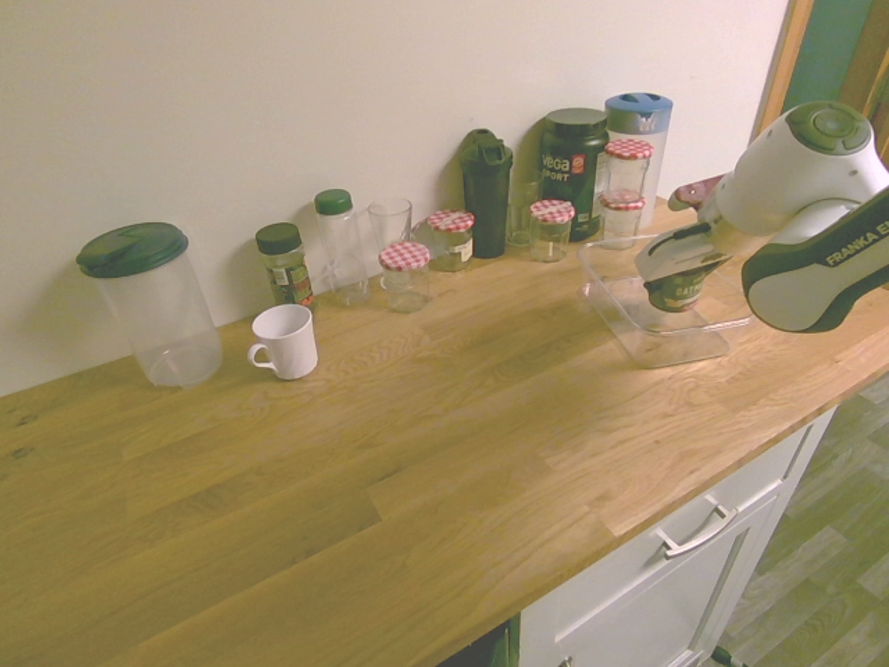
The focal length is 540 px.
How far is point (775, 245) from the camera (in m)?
0.514
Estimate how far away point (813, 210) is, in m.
0.527
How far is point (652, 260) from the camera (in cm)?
67.2
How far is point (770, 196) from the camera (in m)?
0.542
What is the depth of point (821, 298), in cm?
48.0
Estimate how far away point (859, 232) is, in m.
0.427
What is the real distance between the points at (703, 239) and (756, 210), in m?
0.087
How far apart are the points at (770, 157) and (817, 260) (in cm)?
12.0
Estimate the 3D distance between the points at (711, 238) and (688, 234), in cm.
2.9
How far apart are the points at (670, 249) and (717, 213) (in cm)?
6.3
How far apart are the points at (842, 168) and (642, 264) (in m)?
0.235
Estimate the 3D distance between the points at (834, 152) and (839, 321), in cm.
15.1
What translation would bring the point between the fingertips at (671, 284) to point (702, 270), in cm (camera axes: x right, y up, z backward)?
3.4, 1.8, 2.7
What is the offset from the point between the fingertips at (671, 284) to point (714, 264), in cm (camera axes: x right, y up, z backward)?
3.6, 2.2, 5.8
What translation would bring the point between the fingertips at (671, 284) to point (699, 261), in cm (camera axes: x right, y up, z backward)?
-1.5, 1.7, 12.2
